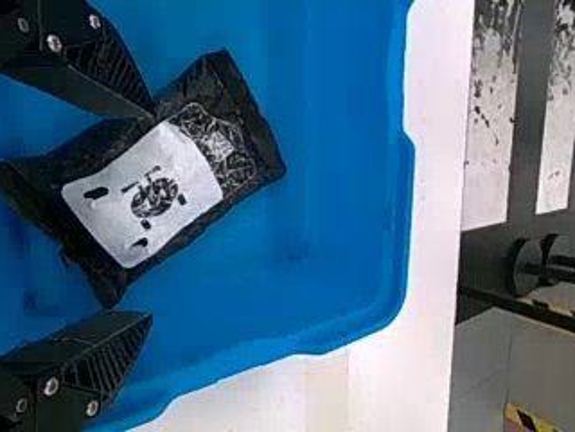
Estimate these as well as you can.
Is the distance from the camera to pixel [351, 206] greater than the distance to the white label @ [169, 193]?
yes

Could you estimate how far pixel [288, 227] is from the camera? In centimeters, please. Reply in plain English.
Pixel [288, 227] sits 28.7 centimeters from the camera.

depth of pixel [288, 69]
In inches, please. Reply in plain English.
Pixel [288, 69] appears at a camera distance of 10.4 inches.

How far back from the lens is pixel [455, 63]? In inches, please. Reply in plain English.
Pixel [455, 63] is at a depth of 14.4 inches.

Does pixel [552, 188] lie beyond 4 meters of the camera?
no

